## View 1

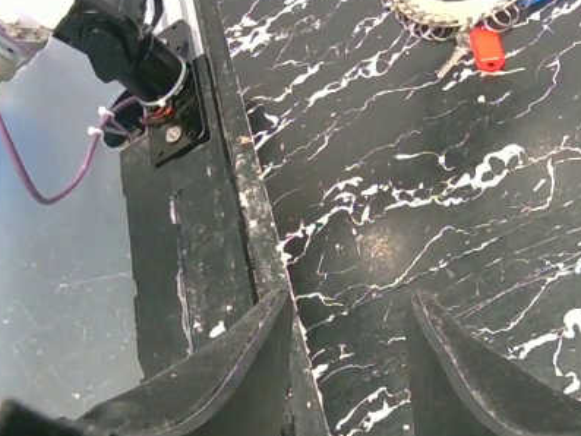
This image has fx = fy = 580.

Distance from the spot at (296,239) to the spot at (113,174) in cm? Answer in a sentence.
The spot at (296,239) lies at a distance from the spot at (113,174) of about 26.8 cm.
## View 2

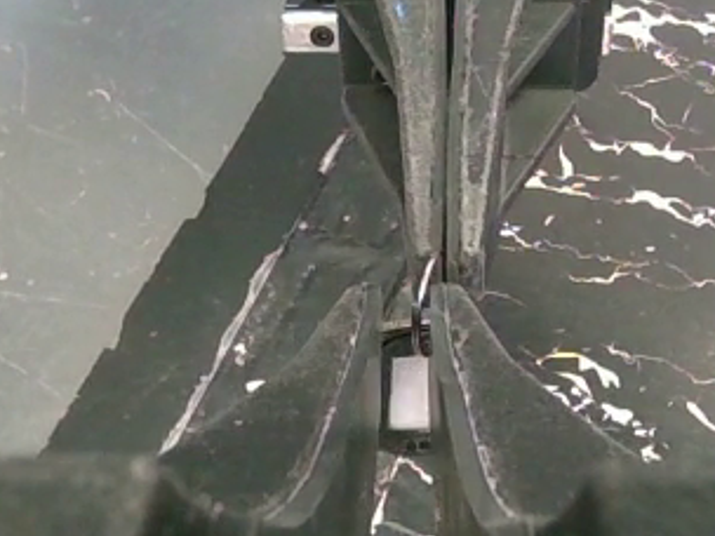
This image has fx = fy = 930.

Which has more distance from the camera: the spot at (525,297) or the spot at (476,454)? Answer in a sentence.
Of the spot at (476,454) and the spot at (525,297), the one with the larger depth is the spot at (525,297).
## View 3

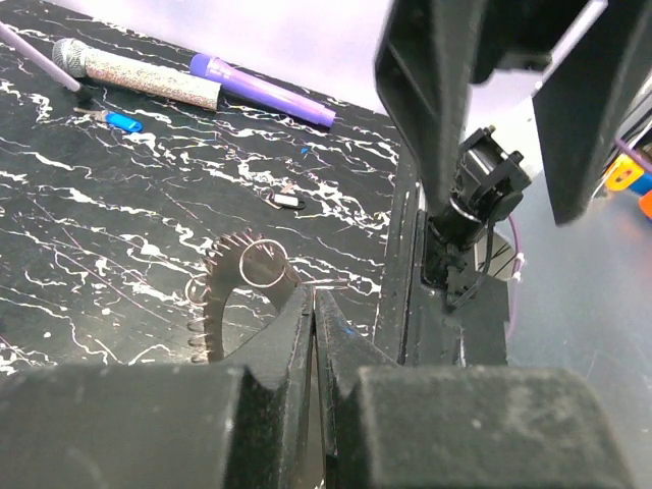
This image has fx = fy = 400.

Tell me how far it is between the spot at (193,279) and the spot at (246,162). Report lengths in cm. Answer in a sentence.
The actual distance between the spot at (193,279) and the spot at (246,162) is close to 20.1 cm.
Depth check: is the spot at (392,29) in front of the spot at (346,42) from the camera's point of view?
yes
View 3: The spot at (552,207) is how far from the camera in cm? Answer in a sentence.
The z-distance from the camera to the spot at (552,207) is 18.2 cm.
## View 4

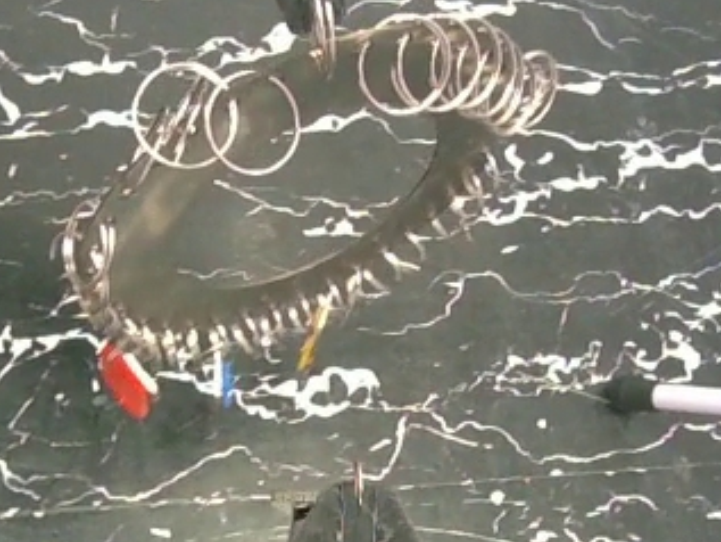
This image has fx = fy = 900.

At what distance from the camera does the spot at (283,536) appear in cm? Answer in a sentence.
The distance from the camera to the spot at (283,536) comes out to 41.0 cm.
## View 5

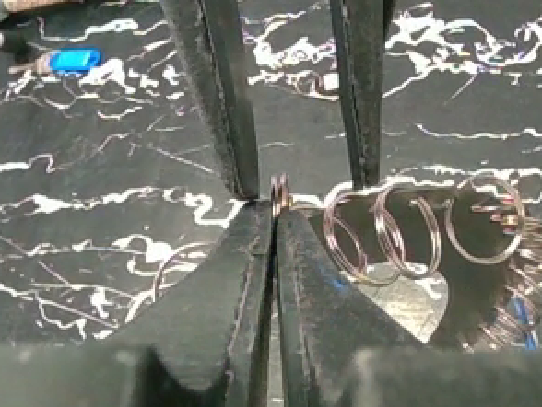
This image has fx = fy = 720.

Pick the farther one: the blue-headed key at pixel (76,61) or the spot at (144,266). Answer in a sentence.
Looking at the blue-headed key at pixel (76,61) and the spot at (144,266), the one further back is the blue-headed key at pixel (76,61).
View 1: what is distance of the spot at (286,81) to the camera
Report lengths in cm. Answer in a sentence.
The camera sees the spot at (286,81) at a depth of 56.0 cm.
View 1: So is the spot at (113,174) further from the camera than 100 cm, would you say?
no
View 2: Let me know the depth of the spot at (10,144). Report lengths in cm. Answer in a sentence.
The spot at (10,144) appears at a camera distance of 53.5 cm.
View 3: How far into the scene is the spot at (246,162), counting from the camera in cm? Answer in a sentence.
The spot at (246,162) appears at a camera distance of 54.4 cm.
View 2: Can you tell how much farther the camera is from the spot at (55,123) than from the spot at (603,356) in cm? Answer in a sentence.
The depth of the spot at (55,123) exceeds that of the spot at (603,356) by 9.3 cm.
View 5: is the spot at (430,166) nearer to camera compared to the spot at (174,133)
yes
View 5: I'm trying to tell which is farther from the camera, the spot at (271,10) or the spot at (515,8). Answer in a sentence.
Depth comparison of the spot at (271,10) and the spot at (515,8): the farther is the spot at (271,10).
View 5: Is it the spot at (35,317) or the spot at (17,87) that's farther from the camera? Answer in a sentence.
Between the spot at (35,317) and the spot at (17,87), the one lying at greater depth is the spot at (17,87).
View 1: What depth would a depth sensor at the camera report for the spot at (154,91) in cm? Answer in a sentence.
From where the picture was taken, the spot at (154,91) is about 61.5 cm away.
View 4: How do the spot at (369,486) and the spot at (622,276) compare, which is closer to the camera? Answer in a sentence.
Between the spot at (369,486) and the spot at (622,276), the one more in the foreground is the spot at (369,486).
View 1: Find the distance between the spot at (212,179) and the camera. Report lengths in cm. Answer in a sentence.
The spot at (212,179) has a depth from the camera of 55.8 cm.
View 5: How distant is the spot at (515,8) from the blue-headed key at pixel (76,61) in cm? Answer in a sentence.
The blue-headed key at pixel (76,61) and the spot at (515,8) sit about 35.8 cm from each other.
